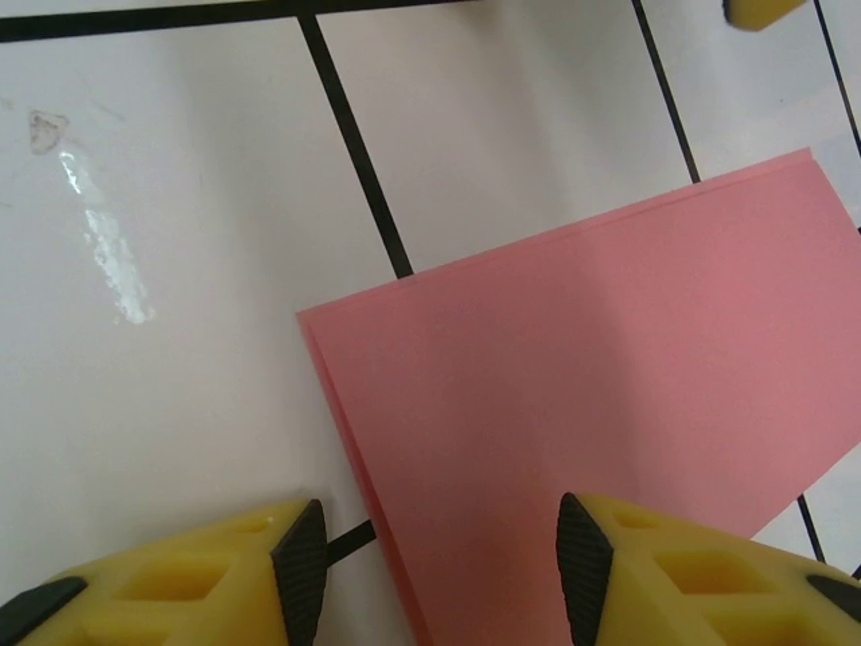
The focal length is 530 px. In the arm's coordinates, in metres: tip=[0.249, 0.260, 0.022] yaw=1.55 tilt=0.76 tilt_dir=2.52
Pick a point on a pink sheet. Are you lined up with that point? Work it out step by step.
Pink sheet: pixel (655, 353)
Going straight down, the gripper lands at: (411, 513)
Gap right in the image ≈ 0.070 m
Gap up in the image ≈ 0.033 m
Image right, in the arm's axes = (cos(yaw), sin(yaw)) = (cos(1.55), sin(1.55)) = (0.021, 1.000)
Image up, in the arm's axes = (-sin(yaw), cos(yaw)) = (-1.000, 0.021)
Move = gap right · image right + gap up · image up = 0.070 · (0.021, 1.000) + 0.033 · (-1.000, 0.021) = (-0.032, 0.071) m
New position = tip + move = (0.249, 0.260) + (-0.032, 0.071) = (0.217, 0.331) m
Length of the move = √((-0.032)² + 0.071²) = 0.078 m
Lined up (within 0.02 m)? 0.078 ≥ 0.02, so no
